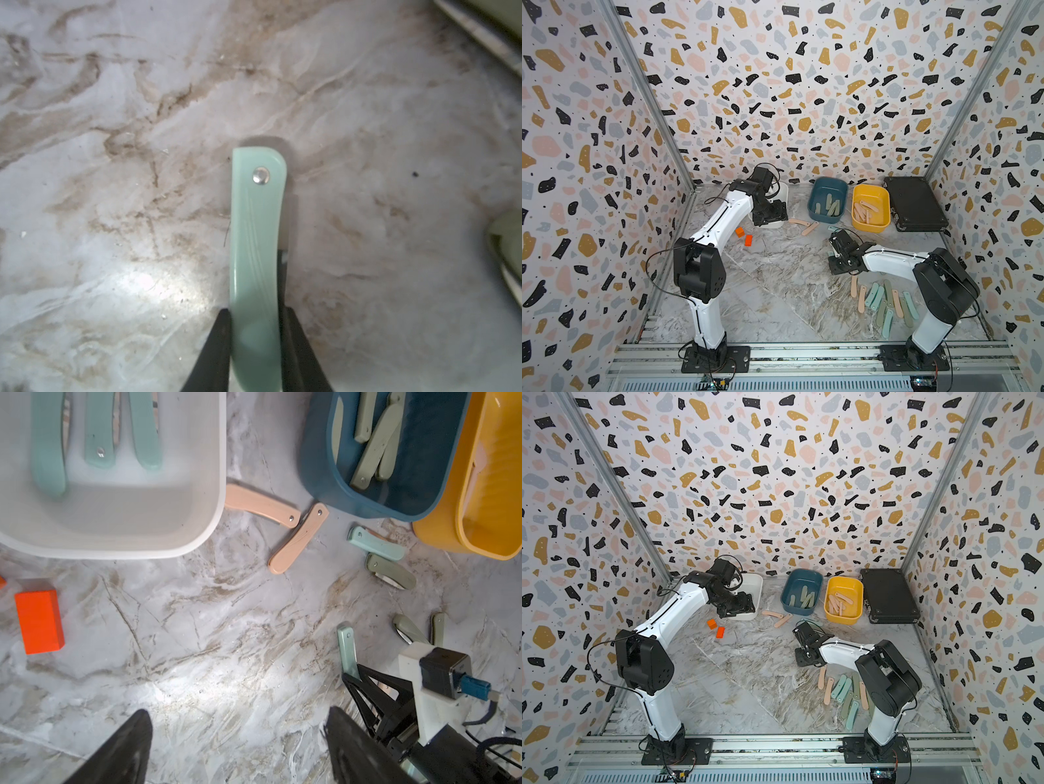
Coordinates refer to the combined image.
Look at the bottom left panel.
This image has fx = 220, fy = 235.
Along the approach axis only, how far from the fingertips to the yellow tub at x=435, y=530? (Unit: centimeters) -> 23 cm
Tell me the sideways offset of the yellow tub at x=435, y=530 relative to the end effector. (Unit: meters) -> right by 0.26 m
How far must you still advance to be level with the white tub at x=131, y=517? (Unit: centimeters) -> 16 cm
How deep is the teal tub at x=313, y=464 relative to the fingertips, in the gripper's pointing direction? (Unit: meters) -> 0.19 m
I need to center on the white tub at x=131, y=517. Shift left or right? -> left
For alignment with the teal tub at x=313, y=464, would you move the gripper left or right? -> right
